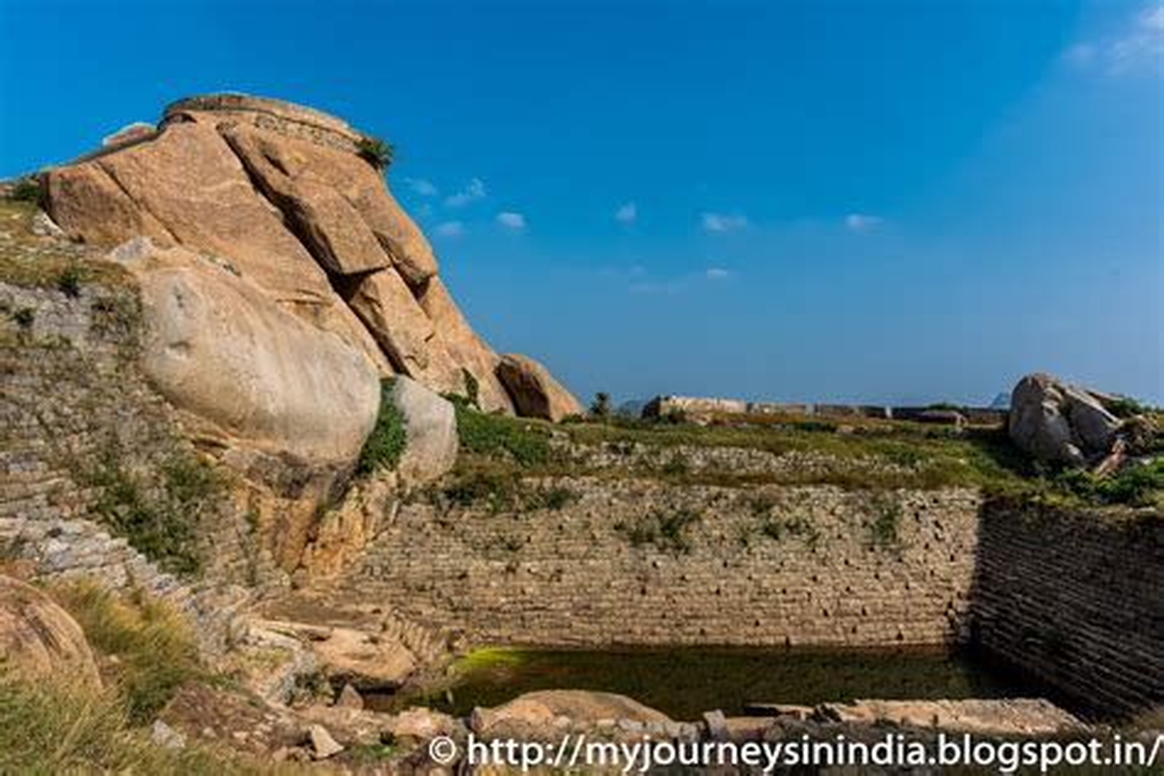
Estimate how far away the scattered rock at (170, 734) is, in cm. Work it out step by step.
Edges: (151, 726), (184, 746)
Actual size ≈ 27.9 cm
Size in pixels = √((184 − 151)² + (746 − 726)²) = 39 px
Focal length ≈ 670 px
Distance = focal length × actual size ÷ size in pixels = 670 × 27.9 ÷ 39 = 479.3 cm
